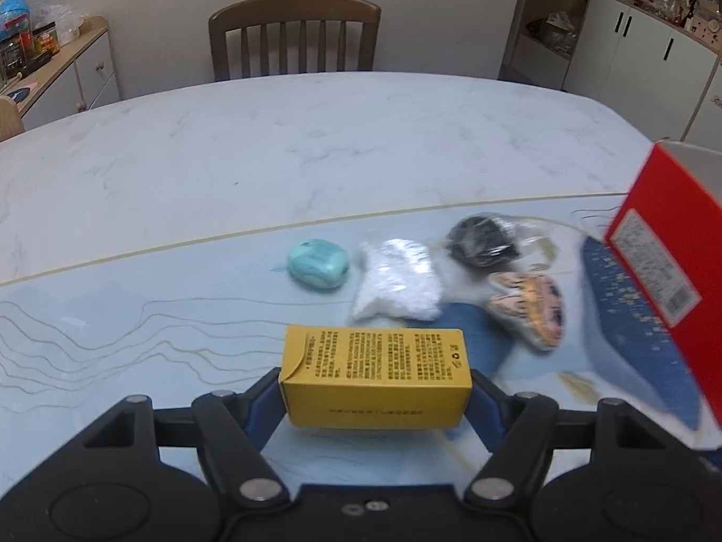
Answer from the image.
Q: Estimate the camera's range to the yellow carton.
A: 5.4 inches
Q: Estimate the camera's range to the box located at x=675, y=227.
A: 9.3 inches
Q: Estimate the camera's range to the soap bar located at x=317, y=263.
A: 9.2 inches
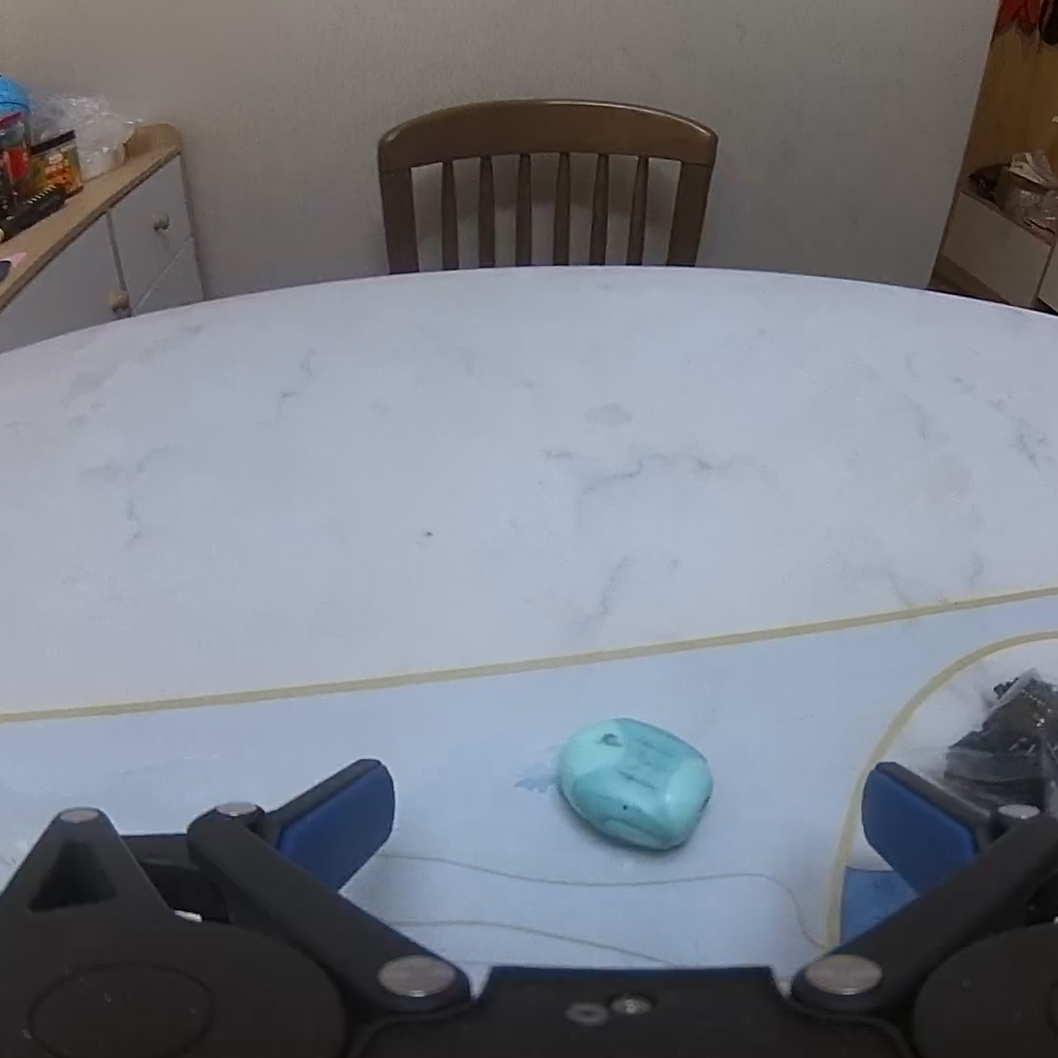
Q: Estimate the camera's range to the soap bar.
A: 6.8 inches
